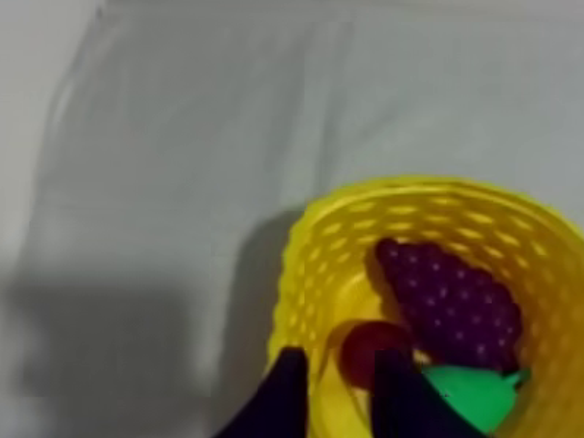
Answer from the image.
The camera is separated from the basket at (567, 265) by 32.6 centimeters.
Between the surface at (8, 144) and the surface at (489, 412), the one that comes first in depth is the surface at (489, 412).
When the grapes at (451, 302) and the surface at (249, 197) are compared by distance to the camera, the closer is the grapes at (451, 302).
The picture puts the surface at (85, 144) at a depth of 49.3 centimeters.
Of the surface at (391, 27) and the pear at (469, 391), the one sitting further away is the surface at (391, 27).
